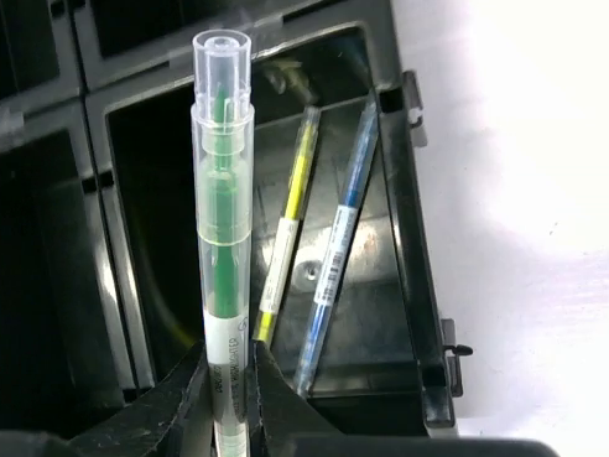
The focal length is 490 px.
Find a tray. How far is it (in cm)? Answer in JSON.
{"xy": [115, 232], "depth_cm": 19.6}
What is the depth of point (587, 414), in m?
0.209
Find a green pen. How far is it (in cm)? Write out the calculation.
Position in the image: (224, 245)
Endpoints: (199, 256), (250, 256)
Apparent size = 250 - 199 = 51 px
Actual size ≈ 1.1 cm
Depth = focal length × actual size / apparent size = 490 × 1.1 / 51 = 10.6 cm
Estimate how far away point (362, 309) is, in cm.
23.8
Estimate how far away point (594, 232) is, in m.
0.199
